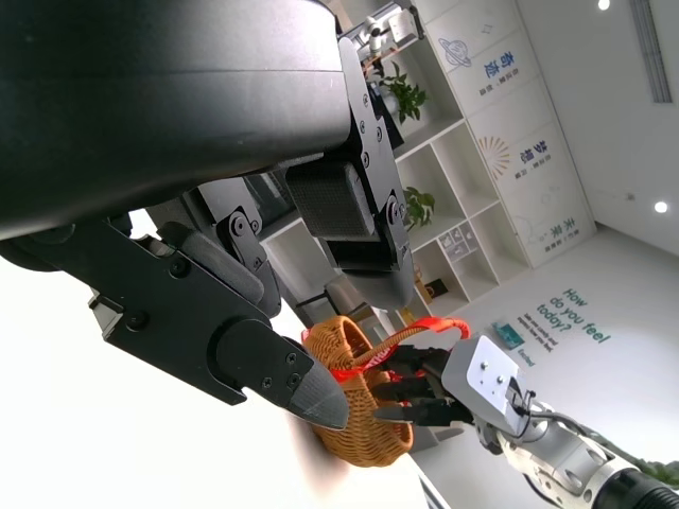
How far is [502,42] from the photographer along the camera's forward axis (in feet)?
10.978

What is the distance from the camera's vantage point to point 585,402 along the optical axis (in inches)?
111.62

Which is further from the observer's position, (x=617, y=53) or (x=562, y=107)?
(x=562, y=107)

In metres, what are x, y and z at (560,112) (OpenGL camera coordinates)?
(1.817, 1.198, -3.526)

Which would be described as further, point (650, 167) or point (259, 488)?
point (650, 167)

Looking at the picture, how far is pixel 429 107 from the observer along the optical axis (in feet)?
12.287

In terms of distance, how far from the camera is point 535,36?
328.5 cm

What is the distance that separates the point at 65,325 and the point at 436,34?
3584 mm

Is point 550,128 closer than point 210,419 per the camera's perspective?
No

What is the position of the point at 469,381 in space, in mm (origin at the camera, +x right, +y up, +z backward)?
(98, -101, -332)

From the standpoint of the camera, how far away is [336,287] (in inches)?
131.12

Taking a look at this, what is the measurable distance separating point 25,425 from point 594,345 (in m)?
3.593

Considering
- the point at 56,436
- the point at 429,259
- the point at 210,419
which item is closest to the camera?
the point at 56,436

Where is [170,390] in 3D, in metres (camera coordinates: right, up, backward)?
(-0.136, -0.106, -0.323)

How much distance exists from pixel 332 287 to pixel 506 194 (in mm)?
1798

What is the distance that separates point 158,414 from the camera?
11.63 inches

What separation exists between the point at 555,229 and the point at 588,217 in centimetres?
34.2

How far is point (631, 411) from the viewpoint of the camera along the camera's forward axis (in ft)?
8.663

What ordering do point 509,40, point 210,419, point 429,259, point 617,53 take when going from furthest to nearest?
point 429,259 → point 509,40 → point 617,53 → point 210,419

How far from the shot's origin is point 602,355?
302.4 cm

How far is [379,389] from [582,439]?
21.0 centimetres

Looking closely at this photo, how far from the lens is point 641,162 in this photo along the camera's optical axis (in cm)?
304.5

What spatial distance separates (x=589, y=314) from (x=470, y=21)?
8.217 feet
